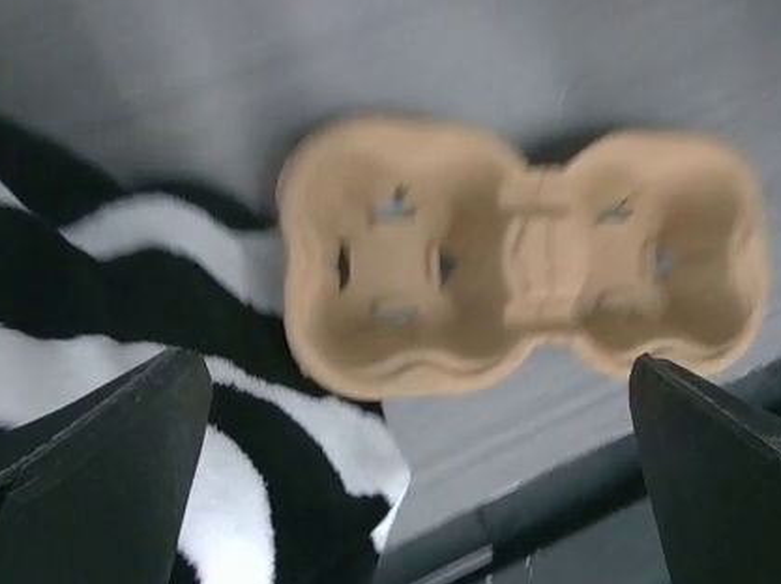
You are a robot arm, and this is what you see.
Input: fingertips—the brown cup carrier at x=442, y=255 distance, in inches?
Output: 7.1 inches
